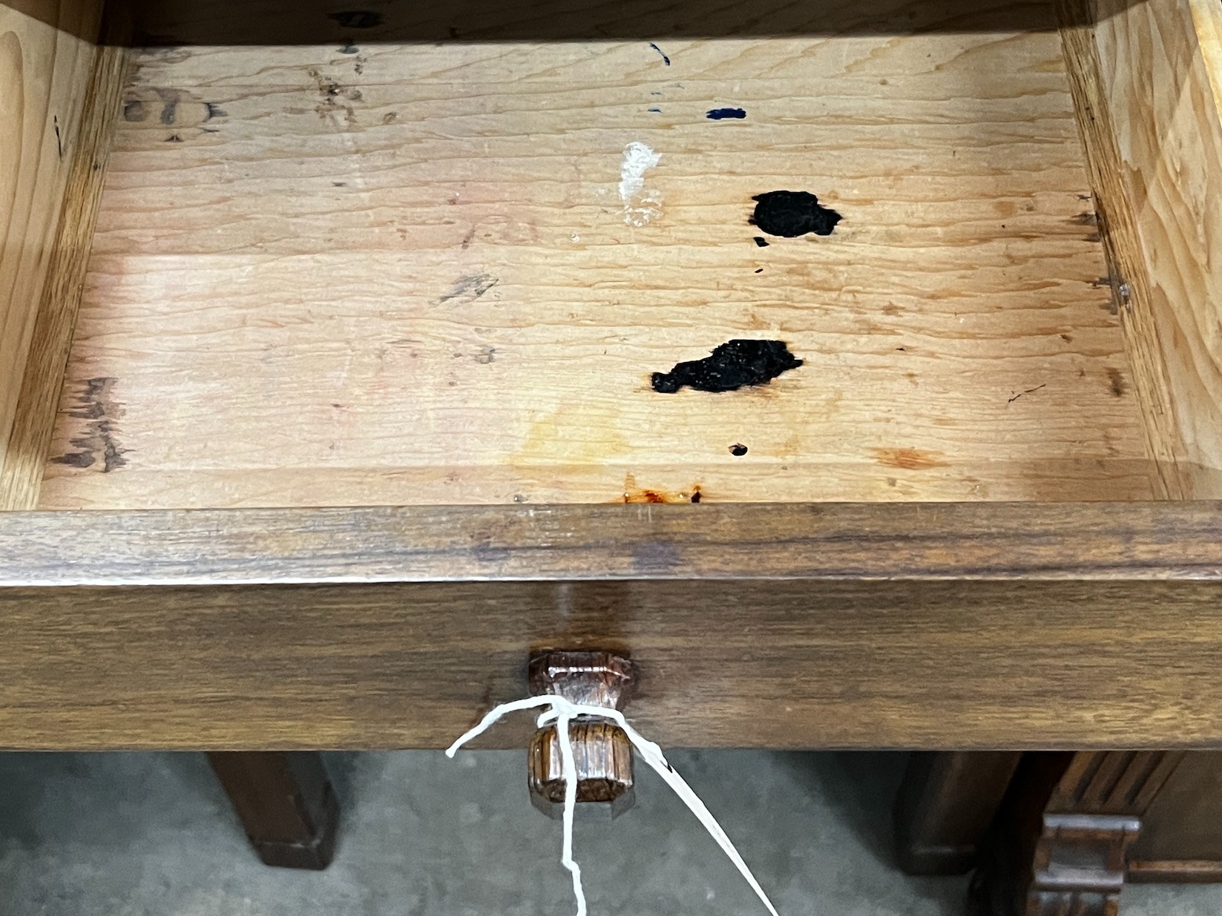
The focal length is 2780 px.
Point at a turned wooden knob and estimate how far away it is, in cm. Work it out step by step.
Position in the image: (587, 736)
Endpoints: (583, 649), (585, 805)
Apparent size = sqrt((585 - 583)**2 + (805 - 649)**2) = 156 px
Real size ~ 3.9 cm
Distance = focal length * real size / apparent size = 2780 * 3.9 / 156 = 69.5 cm
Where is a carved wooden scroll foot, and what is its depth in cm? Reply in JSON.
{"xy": [1061, 857], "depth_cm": 94.0}
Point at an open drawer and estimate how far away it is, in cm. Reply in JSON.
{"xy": [597, 366], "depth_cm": 78.8}
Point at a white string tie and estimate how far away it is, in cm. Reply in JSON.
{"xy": [651, 759], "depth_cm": 69.2}
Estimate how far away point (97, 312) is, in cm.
80.7
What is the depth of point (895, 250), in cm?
81.2
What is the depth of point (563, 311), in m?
0.80
